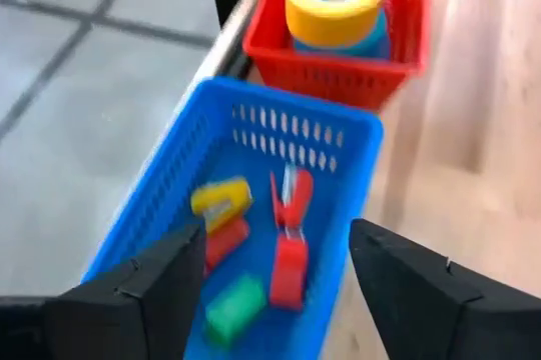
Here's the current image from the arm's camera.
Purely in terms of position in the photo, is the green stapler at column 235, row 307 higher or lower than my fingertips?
In the photo, the green stapler at column 235, row 307 appears lower than the fingertips.

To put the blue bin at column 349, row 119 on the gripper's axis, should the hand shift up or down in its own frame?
In the tool frame, the vertical direction toward the blue bin at column 349, row 119 is up.

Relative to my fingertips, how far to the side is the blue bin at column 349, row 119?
About 42 mm right, I think.

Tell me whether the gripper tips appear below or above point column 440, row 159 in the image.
The gripper tips appear below point column 440, row 159 in the image.

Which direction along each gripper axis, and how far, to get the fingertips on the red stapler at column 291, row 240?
In the end effector's own frame, reaching the red stapler at column 291, row 240 takes a move of 12 mm right, 35 mm down and 61 mm forward.

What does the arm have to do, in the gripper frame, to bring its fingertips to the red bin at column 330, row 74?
The hand-frame displacement from the fingertips to the red bin at column 330, row 74 is 40 mm right, 50 mm up and 122 mm forward.

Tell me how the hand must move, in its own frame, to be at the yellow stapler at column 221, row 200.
Go 28 mm left, 21 mm down and 84 mm forward.

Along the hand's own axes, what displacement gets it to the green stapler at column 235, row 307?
In the end effector's frame, the offset from the fingertips to the green stapler at column 235, row 307 is 18 mm left, 63 mm down and 40 mm forward.

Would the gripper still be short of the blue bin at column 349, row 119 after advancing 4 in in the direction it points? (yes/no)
no

